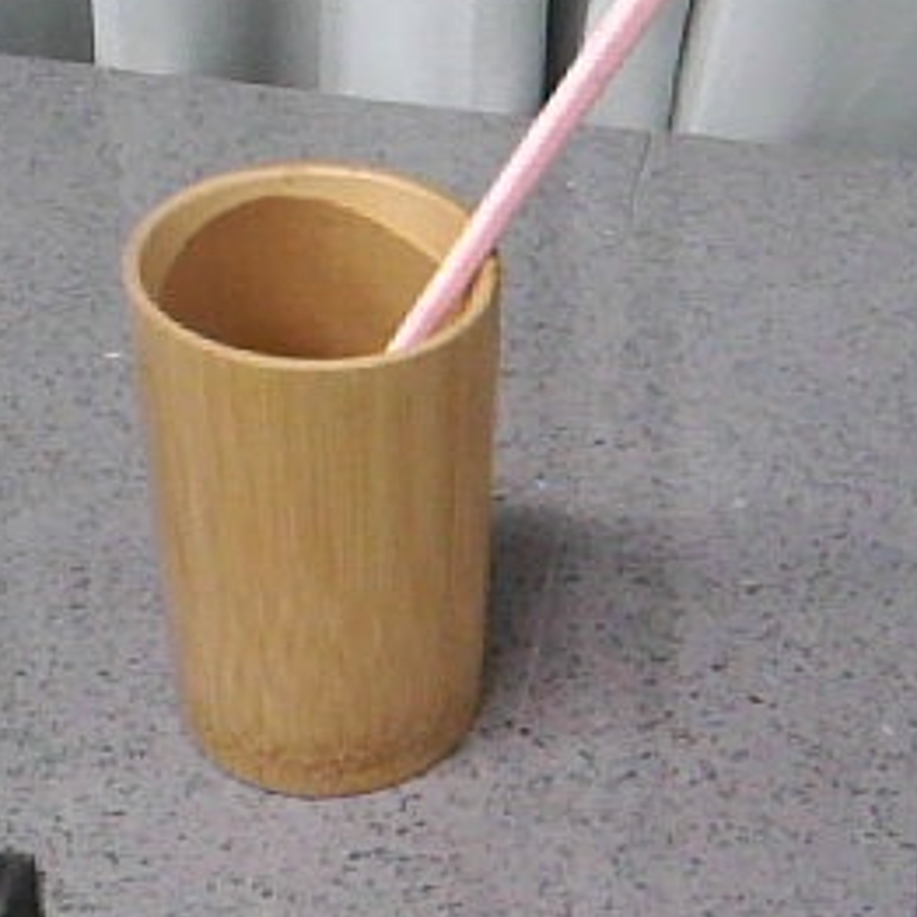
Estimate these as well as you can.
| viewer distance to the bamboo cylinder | 13.5 inches. |
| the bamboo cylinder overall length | 5.8 inches. |
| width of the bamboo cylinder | 2.9 inches. |
